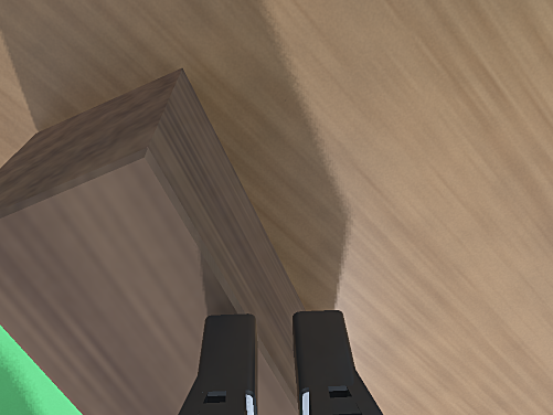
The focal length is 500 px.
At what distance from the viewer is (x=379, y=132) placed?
149 mm

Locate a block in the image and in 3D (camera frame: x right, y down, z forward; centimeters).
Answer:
[130, 267], at (-2.8, 1.2, 9.6)

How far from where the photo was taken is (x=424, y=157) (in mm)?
154

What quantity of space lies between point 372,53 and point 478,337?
11.8 cm

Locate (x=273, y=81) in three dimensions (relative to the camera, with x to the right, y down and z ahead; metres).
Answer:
(-0.001, -0.035, 0.139)

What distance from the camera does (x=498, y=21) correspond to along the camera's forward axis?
0.444ft

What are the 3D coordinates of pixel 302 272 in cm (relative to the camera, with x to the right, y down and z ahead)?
(0.9, 2.2, 17.2)

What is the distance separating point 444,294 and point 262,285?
0.272 ft

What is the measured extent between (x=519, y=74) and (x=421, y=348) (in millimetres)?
106

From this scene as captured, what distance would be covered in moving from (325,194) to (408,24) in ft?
0.180

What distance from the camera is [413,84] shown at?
5.61 inches

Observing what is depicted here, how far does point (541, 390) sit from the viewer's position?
0.209 meters

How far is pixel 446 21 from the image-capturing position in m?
0.135

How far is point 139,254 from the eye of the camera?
0.311 feet

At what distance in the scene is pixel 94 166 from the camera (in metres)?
0.089
